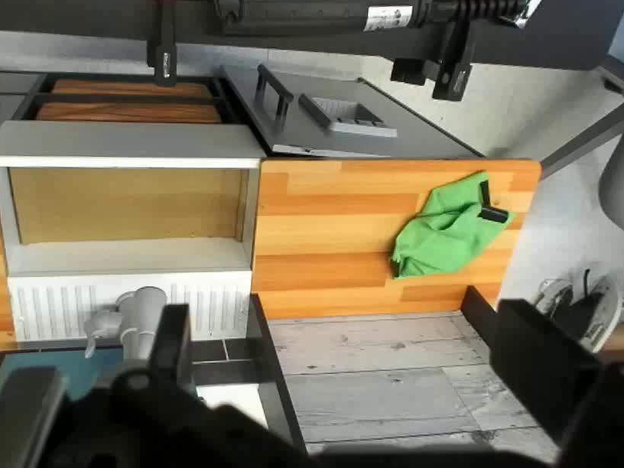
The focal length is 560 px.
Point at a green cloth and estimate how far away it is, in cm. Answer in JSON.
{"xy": [449, 235], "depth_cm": 77.3}
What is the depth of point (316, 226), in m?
0.764
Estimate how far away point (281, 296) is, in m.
0.814
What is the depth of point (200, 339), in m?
0.845
